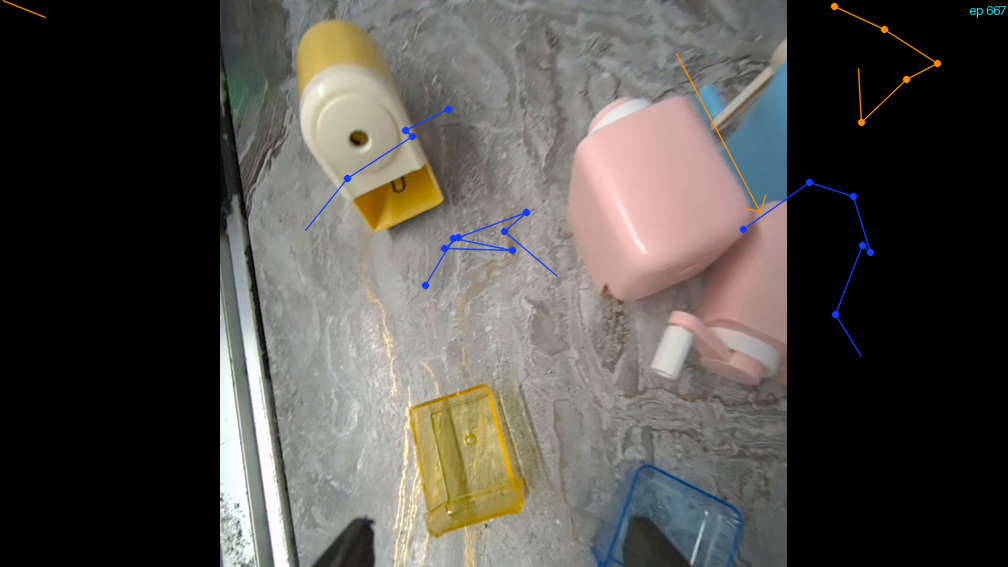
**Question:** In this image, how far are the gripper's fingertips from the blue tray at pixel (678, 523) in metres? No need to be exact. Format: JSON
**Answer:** {"estimate_m": 0.15}

